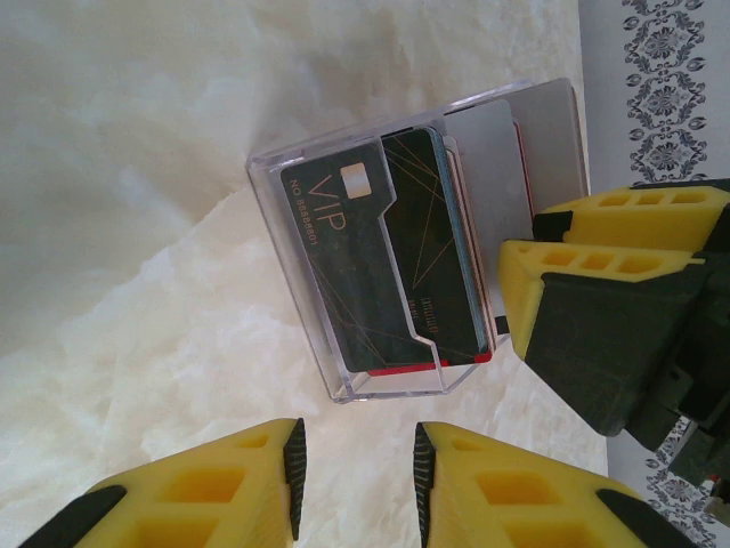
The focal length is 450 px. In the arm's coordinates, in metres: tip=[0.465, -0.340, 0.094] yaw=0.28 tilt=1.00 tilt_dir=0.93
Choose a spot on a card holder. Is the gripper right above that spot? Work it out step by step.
Card holder: at (389, 214)
Going straight down, the gripper lands at: (178, 397)
Offset right in the picture ≈ 0.050 m
Offset up in the picture ≈ 0.061 m
Picture right, in the arm's axes = (cos(yaw), sin(yaw)) = (cos(0.28), sin(0.28)) = (0.961, 0.276)
Picture up, in the arm's axes = (-sin(yaw), cos(yaw)) = (-0.276, 0.961)
Move = offset right * picture right + offset up * picture up = 0.050 * (0.961, 0.276) + 0.061 * (-0.276, 0.961) = (0.031, 0.072) m
Target = tip + move = (0.465, -0.340) + (0.031, 0.072) = (0.496, -0.268) m
Length of the move = sqrt(0.031^2 + 0.072^2) = 0.078 m
Lined up (within 0.02 m)? 0.078 >= 0.02, so no
